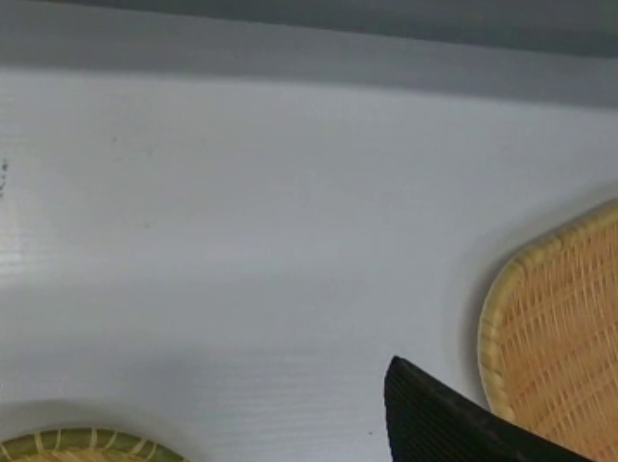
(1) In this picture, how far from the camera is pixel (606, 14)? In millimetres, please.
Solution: 361mm.
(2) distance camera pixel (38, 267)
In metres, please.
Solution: 0.295m.
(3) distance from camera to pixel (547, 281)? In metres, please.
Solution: 0.406m.
